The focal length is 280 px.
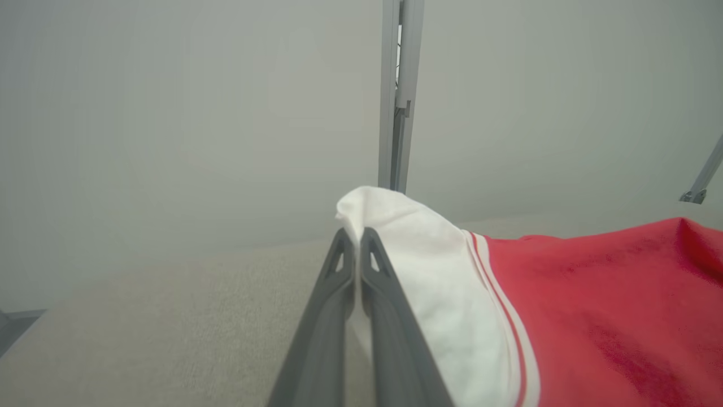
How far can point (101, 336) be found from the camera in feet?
0.813

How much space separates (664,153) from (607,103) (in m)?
0.307

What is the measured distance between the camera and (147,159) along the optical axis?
523 mm

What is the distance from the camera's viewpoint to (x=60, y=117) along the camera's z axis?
18.06 inches

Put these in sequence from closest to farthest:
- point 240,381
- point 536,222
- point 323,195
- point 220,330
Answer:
point 240,381 → point 220,330 → point 536,222 → point 323,195

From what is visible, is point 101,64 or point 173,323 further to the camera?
point 101,64

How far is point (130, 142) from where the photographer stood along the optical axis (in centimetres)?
50.2

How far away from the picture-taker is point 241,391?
0.197 meters

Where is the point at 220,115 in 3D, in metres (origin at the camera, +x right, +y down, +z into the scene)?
(-0.263, -0.189, 0.510)

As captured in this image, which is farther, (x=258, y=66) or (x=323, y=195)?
(x=323, y=195)

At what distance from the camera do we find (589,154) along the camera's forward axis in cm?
70.9

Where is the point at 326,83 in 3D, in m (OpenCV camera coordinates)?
(-0.065, -0.250, 0.517)

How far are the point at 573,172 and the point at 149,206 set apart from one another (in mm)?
1031

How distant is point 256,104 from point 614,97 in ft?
2.690

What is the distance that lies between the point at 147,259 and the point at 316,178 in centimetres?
44.0

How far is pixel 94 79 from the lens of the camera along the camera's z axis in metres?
0.443

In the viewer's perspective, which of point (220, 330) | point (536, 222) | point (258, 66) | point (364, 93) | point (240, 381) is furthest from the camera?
point (364, 93)

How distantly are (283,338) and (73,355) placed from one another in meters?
0.190

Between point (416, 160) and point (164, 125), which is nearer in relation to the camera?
point (164, 125)

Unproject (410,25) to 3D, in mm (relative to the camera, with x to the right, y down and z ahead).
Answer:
(90, -353, 503)

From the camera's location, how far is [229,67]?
1.558 feet

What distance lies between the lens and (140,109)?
1.571ft

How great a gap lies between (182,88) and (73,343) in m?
0.420
